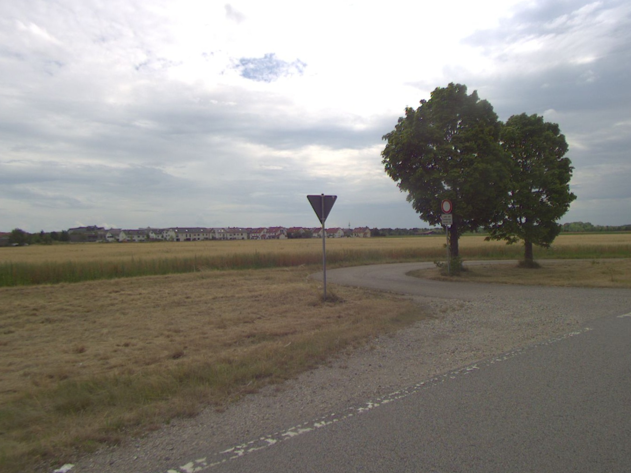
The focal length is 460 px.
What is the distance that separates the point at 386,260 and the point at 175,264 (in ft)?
47.5

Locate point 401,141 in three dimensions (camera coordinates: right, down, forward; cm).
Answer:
(385, -407, 2077)

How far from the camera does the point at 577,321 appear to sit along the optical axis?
8602mm

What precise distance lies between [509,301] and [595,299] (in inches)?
89.0

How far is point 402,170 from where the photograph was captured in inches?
896

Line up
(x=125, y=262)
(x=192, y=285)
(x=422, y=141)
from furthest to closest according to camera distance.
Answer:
(x=125, y=262) > (x=422, y=141) > (x=192, y=285)

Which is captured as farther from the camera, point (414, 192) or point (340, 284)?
point (414, 192)

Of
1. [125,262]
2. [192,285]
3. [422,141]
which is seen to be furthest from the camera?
[125,262]

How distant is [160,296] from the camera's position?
13140 millimetres

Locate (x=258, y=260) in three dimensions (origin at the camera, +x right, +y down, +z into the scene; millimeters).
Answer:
(-3202, 1306, 26129)

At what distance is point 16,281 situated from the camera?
17.0 metres

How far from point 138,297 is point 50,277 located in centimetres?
802

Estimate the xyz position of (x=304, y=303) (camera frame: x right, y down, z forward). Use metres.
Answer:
(-0.27, 1.60, 11.47)

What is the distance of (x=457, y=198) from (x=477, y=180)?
3.45 meters

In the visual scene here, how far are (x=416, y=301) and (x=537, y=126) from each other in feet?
55.6

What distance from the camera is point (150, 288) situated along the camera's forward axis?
47.5 ft

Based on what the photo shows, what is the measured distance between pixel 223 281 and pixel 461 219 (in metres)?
11.4

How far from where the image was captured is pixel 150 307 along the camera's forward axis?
11.1m

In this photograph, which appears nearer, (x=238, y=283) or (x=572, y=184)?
(x=238, y=283)

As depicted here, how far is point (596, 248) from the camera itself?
1352 inches

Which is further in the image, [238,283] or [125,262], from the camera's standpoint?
[125,262]

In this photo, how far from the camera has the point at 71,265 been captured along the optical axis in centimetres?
1906

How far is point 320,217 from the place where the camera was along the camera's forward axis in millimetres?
11996
